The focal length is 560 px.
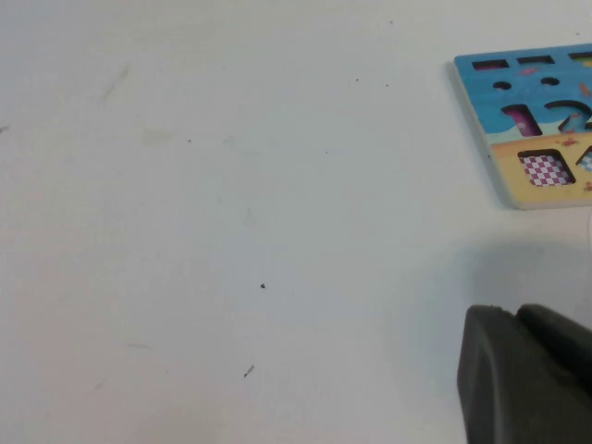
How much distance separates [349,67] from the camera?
0.460 meters

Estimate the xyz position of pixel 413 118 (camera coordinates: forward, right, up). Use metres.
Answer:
(0.395, 0.081, 0.076)

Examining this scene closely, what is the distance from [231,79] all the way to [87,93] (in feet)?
0.397

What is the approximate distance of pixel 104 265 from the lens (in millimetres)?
319

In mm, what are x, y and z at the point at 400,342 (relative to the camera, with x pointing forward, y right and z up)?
(260, 48, -53)

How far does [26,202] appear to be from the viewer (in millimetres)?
371

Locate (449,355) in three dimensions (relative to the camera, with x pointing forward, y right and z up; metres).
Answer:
(0.252, 0.068, -0.057)

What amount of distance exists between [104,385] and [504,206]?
9.06 inches

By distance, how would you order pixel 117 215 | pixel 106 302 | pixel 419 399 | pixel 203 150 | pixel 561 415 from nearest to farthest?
pixel 561 415, pixel 419 399, pixel 106 302, pixel 117 215, pixel 203 150

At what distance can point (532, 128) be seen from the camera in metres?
0.363

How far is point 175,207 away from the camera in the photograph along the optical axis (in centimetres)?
35.0

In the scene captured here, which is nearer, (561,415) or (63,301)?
(561,415)

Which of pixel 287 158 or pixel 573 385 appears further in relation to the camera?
pixel 287 158

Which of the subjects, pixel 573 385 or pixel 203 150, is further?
pixel 203 150

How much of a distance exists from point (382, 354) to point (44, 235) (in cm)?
21.7

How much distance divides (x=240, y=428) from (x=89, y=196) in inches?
7.93

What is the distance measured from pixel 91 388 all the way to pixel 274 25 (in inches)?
15.31

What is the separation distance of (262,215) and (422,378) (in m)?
0.139

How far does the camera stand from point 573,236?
0.298m

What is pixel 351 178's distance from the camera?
35.3 cm

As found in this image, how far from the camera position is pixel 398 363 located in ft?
0.827

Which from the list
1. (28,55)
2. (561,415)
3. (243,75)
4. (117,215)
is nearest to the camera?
(561,415)

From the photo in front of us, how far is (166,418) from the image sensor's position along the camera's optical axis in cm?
24.4
